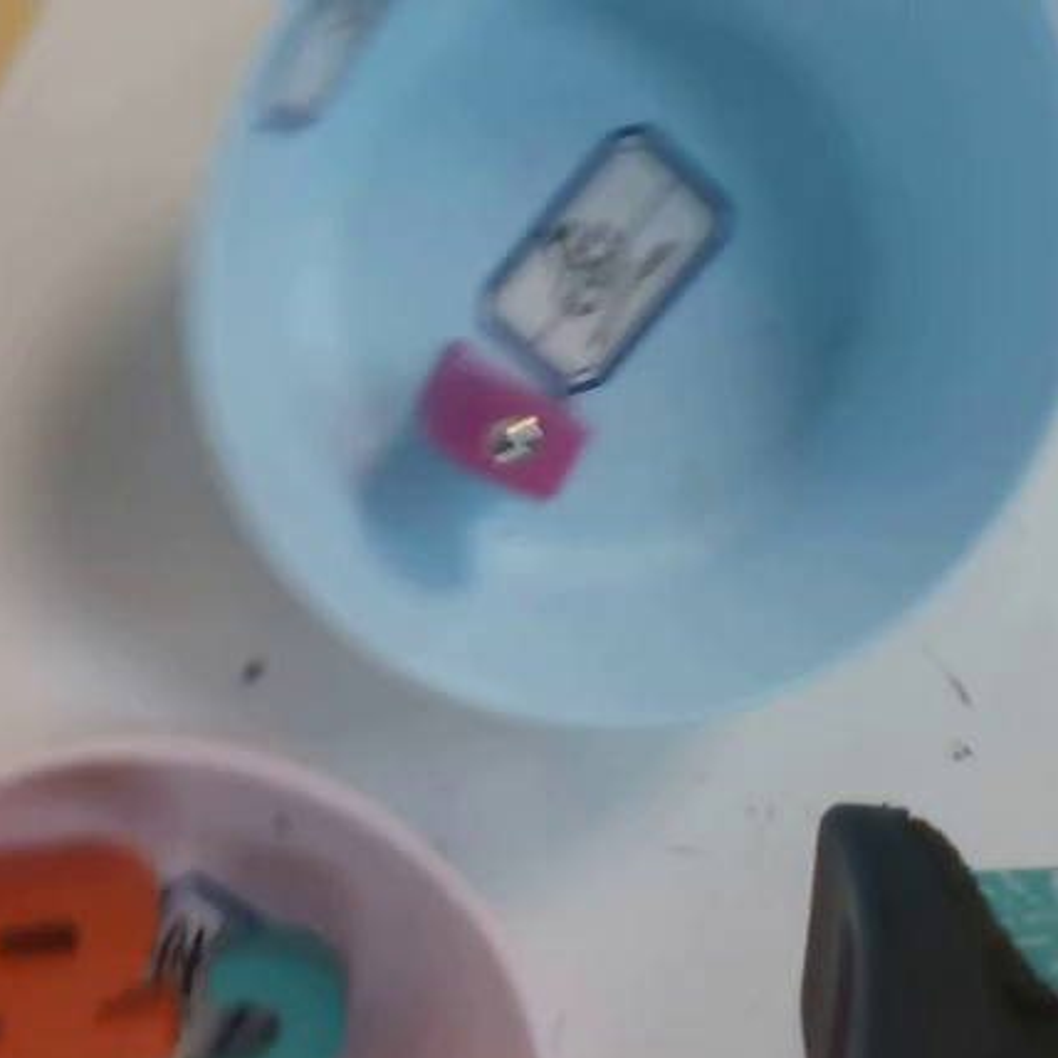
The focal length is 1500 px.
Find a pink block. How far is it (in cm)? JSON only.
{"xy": [483, 409], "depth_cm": 22.5}
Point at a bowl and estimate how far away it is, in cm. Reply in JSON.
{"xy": [779, 236], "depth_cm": 24.3}
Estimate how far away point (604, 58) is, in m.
0.235
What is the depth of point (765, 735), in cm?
26.5
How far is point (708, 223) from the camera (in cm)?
24.3
